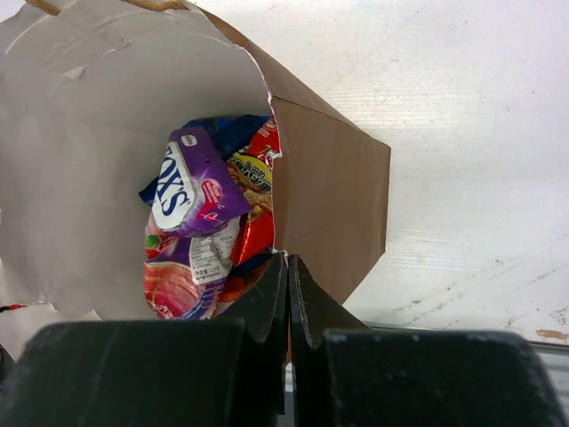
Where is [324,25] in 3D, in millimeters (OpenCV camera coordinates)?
(36, -210, 377)

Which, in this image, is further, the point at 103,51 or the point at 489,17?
the point at 489,17

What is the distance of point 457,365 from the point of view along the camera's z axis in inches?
1.23

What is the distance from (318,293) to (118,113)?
8.48 inches

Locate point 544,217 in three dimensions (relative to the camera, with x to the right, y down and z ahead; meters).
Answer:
(0.266, -0.002, 0.363)

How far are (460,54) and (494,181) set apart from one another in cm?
13.6

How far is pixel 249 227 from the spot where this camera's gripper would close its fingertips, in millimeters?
121

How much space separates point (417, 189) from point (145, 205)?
0.912 feet

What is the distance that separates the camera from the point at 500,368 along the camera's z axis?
3.1 centimetres

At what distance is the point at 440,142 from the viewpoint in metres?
0.37

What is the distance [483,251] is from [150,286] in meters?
0.34

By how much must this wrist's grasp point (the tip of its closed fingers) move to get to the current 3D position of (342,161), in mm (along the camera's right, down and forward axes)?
(32, -53, 62)

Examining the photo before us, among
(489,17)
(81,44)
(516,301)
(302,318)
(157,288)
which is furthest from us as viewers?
(516,301)

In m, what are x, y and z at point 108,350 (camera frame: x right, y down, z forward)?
(-0.017, 0.012, 0.032)

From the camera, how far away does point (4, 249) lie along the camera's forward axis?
195 millimetres

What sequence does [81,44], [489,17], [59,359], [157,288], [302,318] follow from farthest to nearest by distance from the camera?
[489,17]
[157,288]
[81,44]
[302,318]
[59,359]

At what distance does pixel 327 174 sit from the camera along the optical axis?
18.5 centimetres

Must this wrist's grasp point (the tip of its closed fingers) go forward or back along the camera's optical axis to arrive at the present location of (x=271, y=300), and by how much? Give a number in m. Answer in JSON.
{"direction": "back", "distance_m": 0.055}

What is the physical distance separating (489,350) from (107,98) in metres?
0.26

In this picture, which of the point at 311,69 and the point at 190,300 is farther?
the point at 311,69

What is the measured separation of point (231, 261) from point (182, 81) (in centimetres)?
13.2

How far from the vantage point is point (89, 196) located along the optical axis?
0.25 m

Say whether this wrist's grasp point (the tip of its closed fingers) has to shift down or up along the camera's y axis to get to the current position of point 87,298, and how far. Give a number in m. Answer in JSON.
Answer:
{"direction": "down", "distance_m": 0.037}

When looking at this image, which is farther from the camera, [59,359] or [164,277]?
[164,277]

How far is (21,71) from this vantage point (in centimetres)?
18.4

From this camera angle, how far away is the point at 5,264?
196mm

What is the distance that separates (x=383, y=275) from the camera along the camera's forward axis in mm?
407
